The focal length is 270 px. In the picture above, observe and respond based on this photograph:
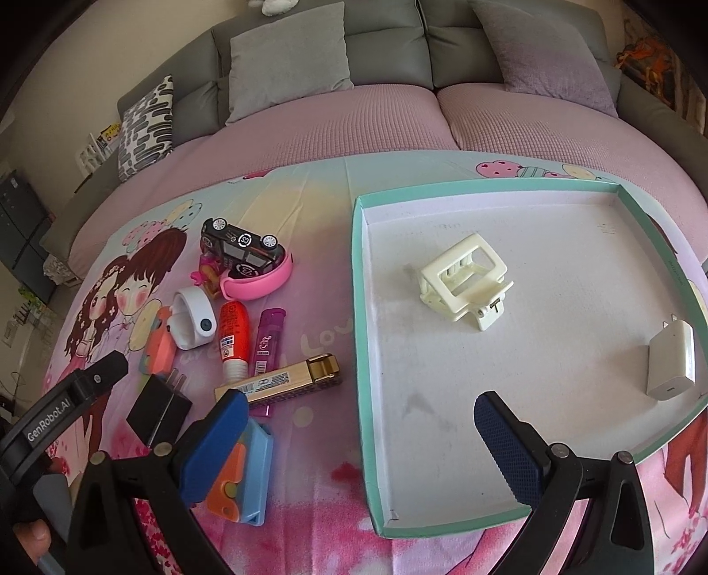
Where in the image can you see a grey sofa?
(385, 40)

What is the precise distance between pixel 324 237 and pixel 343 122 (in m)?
0.32

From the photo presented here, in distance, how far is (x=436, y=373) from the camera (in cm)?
15.3

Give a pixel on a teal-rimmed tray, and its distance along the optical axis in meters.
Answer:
(361,335), 0.148 meters

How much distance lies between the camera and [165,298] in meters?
0.25

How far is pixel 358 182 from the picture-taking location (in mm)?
271

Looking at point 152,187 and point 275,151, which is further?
point 152,187

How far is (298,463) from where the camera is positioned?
0.471 feet

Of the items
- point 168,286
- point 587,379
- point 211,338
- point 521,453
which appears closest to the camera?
point 521,453

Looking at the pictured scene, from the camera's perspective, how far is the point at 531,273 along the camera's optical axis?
17.0 centimetres

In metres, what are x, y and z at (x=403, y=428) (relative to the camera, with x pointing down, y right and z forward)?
(0.065, 0.025, 0.142)

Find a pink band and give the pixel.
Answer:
(270, 276)

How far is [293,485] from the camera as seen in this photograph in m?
0.14

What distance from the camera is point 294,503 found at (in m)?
0.13

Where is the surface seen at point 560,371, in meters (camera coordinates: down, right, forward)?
(0.036, 0.125, 0.132)

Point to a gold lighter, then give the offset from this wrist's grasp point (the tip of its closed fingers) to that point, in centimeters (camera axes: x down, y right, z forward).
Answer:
(283, 380), offset (0.3, -4.5, 2.1)

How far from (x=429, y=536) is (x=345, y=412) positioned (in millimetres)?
89

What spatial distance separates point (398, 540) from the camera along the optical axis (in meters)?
0.11

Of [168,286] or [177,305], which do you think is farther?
[168,286]

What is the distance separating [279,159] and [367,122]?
165mm

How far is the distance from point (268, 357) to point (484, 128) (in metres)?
0.47

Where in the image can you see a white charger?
(670, 364)
